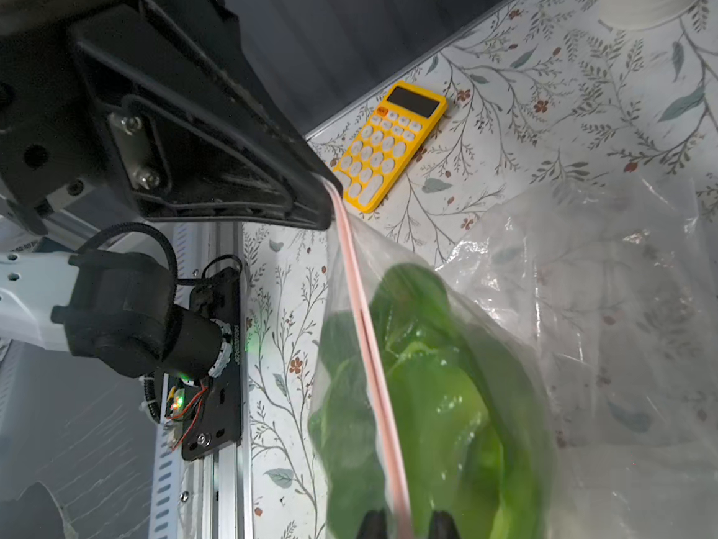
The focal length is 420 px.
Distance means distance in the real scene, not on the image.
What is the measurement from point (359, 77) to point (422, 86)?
0.147m

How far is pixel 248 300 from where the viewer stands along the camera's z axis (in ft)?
1.598

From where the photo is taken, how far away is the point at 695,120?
294mm

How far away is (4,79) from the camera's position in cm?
12.4

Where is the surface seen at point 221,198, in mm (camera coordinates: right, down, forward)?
(-46, -22, 155)

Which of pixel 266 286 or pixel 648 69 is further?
pixel 266 286

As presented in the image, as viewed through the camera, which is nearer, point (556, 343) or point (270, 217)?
point (270, 217)

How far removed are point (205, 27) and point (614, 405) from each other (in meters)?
0.280

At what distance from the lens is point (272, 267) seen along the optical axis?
1.605 ft

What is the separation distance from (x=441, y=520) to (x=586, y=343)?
235mm

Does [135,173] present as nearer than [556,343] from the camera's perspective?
Yes

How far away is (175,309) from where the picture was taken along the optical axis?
42.4 cm

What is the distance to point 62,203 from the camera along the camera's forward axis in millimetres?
152

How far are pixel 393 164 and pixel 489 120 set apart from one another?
0.338 ft

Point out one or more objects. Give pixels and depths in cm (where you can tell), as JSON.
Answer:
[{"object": "yellow calculator", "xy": [391, 142], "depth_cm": 45.0}, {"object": "chinese cabbages", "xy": [442, 412]}]

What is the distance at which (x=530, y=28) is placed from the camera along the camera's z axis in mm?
431

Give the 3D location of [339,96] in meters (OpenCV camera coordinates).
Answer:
(-0.024, -0.226, 0.617)

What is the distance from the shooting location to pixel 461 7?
1.819 feet
